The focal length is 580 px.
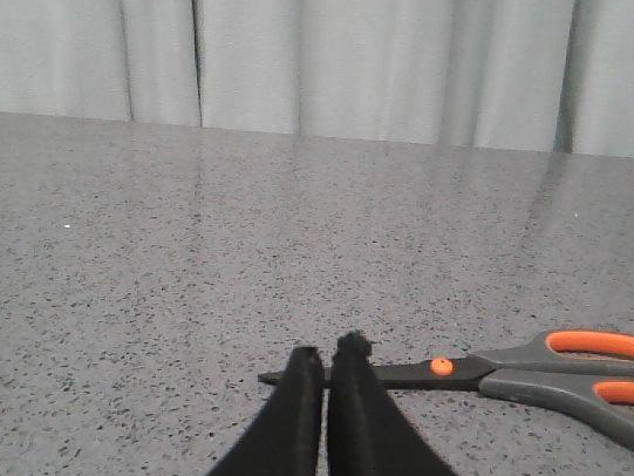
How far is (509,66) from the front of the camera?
1.995ft

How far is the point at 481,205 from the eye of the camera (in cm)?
47.6

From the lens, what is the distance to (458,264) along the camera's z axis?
0.373m

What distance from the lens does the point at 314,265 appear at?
1.166 ft

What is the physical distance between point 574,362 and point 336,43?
0.454 m

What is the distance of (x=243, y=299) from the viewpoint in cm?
31.4

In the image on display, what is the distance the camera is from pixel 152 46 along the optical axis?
23.21 inches

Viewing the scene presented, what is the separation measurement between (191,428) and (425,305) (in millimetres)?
150

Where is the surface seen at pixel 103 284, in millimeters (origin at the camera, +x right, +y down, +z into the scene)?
(-115, 25, 317)

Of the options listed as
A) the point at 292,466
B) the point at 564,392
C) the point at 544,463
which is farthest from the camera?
the point at 564,392

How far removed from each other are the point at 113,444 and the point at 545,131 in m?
0.581

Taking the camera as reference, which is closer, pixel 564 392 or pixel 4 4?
pixel 564 392

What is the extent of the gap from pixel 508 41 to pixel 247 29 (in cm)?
26.9

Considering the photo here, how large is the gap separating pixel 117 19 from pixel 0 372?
1.436 feet

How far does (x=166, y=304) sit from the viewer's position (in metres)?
0.303

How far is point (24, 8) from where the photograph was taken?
0.574m

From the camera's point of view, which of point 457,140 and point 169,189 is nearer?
point 169,189

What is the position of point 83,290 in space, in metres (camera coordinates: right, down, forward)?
(-0.123, 0.027, 0.311)

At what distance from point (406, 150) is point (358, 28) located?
139mm

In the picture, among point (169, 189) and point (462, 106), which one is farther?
point (462, 106)

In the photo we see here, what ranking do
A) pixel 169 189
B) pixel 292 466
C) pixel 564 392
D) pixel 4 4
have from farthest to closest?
pixel 4 4 > pixel 169 189 > pixel 564 392 > pixel 292 466

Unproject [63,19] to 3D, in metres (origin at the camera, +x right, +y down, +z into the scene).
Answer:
(-0.248, -0.214, 0.572)

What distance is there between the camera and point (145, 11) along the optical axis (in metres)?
0.577
